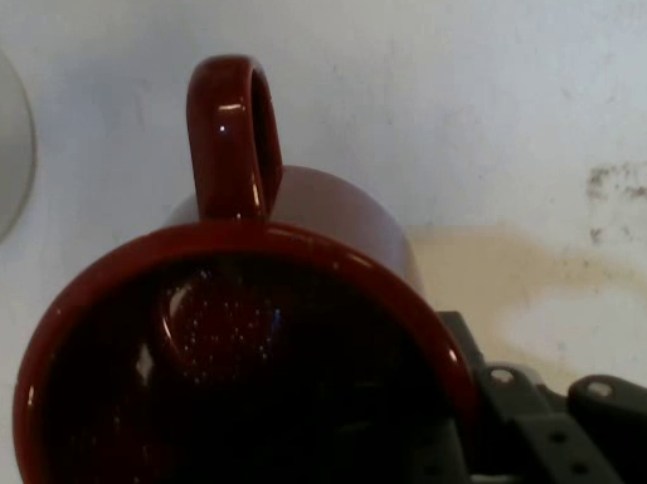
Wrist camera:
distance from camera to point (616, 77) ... 238 millimeters.
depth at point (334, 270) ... 129 millimeters.
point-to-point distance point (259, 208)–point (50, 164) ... 161 millimeters.
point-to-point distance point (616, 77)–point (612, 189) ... 34 millimeters.
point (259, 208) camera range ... 134 millimeters.
